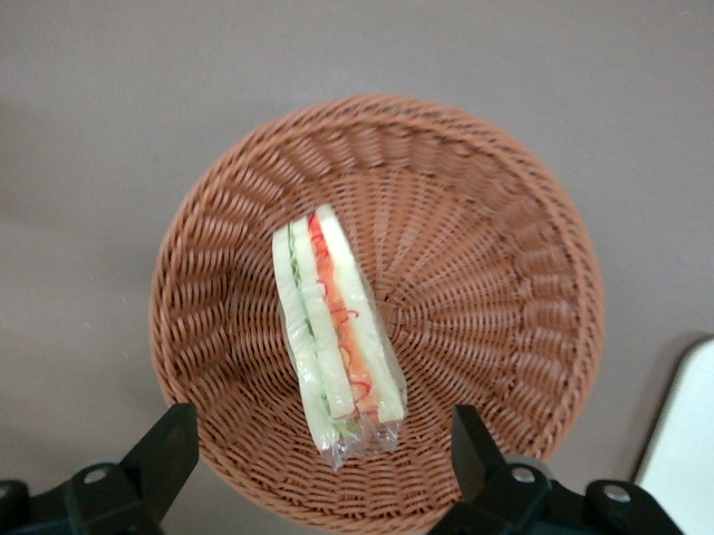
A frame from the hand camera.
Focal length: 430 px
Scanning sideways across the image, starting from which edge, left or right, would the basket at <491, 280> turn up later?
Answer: Left.
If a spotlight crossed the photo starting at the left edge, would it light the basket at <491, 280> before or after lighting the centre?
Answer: After.
